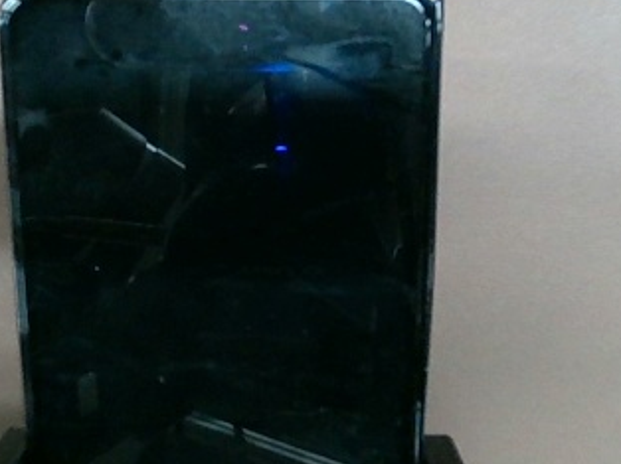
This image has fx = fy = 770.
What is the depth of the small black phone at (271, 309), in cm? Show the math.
True span ≈ 6.6 cm
Opposite edges: (20, 309), (428, 309)
Apparent span = 428 − 20 = 408 px
Distance = focal length × true span ÷ apparent span = 770 × 6.6 ÷ 408 = 12.5 cm
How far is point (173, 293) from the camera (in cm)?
12.2
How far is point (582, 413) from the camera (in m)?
0.235
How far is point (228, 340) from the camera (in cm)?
12.3
